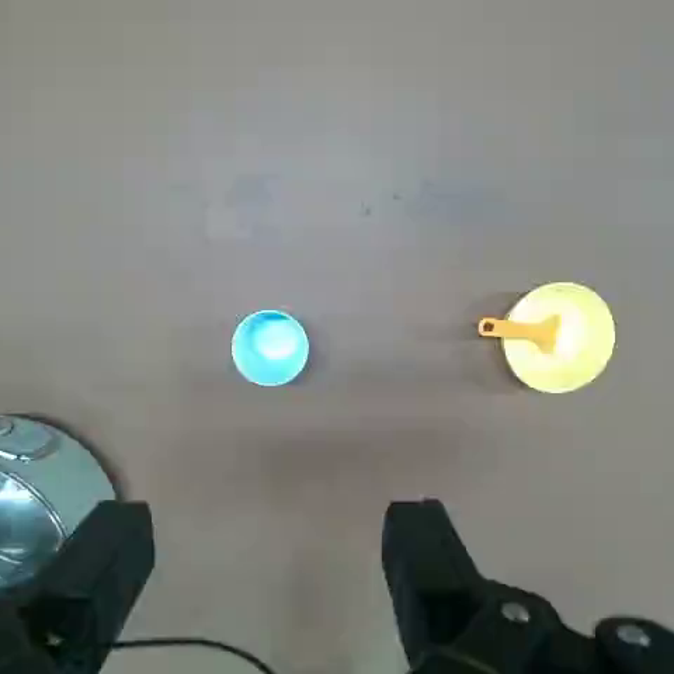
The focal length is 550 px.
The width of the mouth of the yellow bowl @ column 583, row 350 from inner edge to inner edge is 10.7 cm.
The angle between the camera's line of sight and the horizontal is 82°.
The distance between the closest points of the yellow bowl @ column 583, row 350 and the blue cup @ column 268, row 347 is 21.5 cm.
